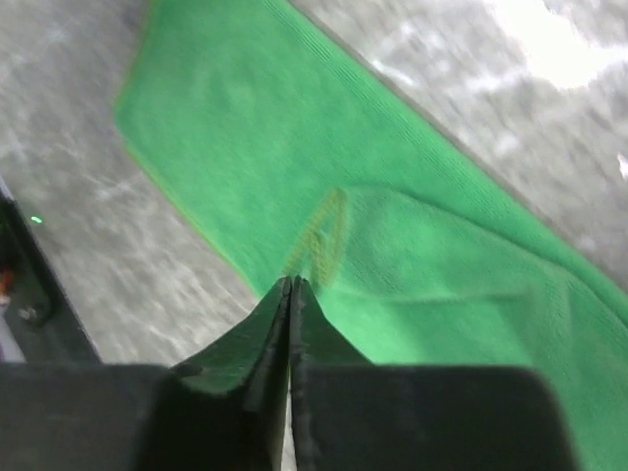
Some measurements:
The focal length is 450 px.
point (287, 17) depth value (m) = 0.231
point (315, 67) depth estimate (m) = 0.228
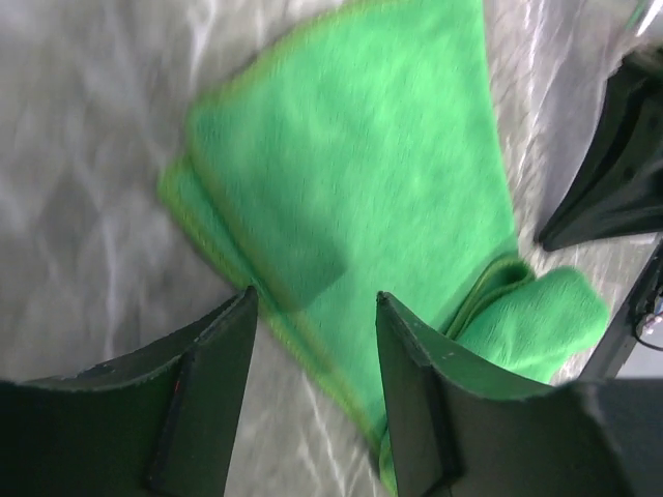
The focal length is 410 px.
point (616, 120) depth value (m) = 0.229
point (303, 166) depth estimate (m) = 0.154
